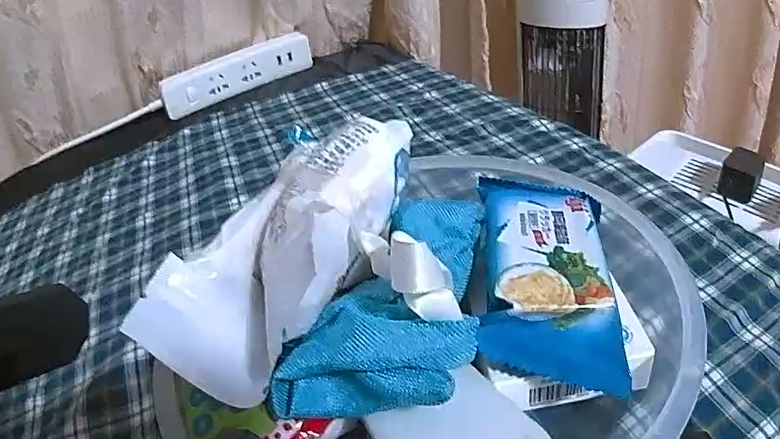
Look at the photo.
Counting objects from the left edge of the photo, would the white packet seen at (219, 313) be counted before the blue packet seen at (552, 321)? Answer: yes
To slide the blue packet seen at (552, 321) away from the white power strip seen at (186, 93), which way do I push it, right or left, from the camera's view? Answer: right
Turn the image upside down: which of the blue packet seen at (552, 321) or the white power strip seen at (186, 93) would now appear lower? Answer: the white power strip
Taking x to grow rightward, would the offset dx = x_object - x_centre for the white packet seen at (219, 313) be negative or positive? Answer: negative
Assuming grippers parked at each side edge of the image and the closer one picks things up, will the right gripper pick up the white power strip seen at (186, 93)? Answer: no
After exchanging the positions of the white power strip seen at (186, 93) and the blue packet seen at (552, 321), would the camera see the blue packet seen at (552, 321) as the more distant of the two? Answer: yes
